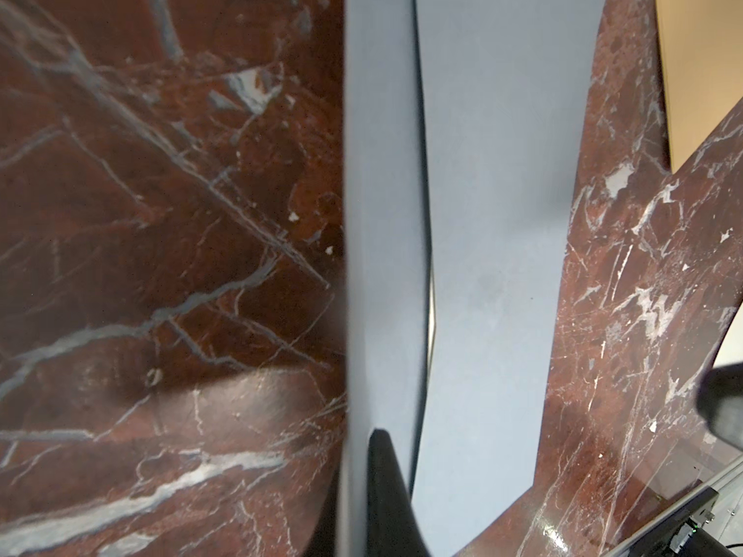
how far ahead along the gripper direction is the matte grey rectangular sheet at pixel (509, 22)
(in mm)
Approx. 71 mm.
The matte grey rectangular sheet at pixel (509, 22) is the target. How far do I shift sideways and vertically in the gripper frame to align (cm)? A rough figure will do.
To line the gripper up with the matte grey rectangular sheet at pixel (509, 22) in its own frame, it should move 5 cm right and 10 cm up.
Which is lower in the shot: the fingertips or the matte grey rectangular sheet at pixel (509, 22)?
The fingertips are lower in the shot.
